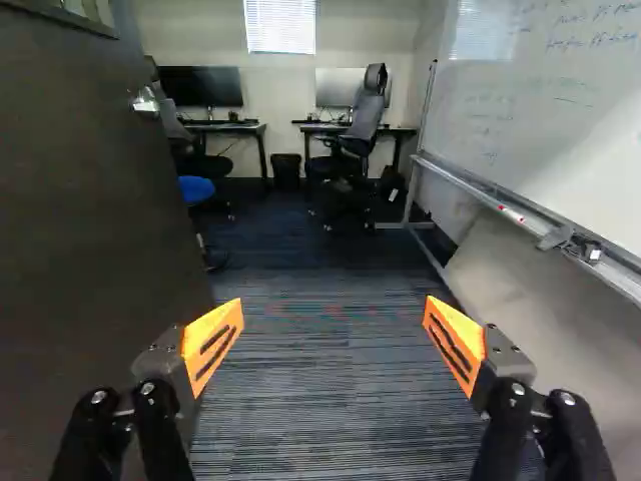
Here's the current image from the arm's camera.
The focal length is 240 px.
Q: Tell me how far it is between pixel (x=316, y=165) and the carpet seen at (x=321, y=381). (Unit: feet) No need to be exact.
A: ~5 feet
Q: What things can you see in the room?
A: I can see an open door, a whiteboard on a stand, desks with monitors, office chairs, a black bin, a window with blinds and a carpeted floor.
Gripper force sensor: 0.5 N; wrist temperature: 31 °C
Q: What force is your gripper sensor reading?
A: My gripper force sensor is reading 0.5 N.
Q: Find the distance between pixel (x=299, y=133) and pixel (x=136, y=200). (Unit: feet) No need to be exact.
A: ~9 feet
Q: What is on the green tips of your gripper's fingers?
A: The tips of my gripper's fingers are orange, not green, and they have dark slots in them.
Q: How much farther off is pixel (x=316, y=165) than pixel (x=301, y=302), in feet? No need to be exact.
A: ~2 feet
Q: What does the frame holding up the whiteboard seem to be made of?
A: Metal, by the look of it.
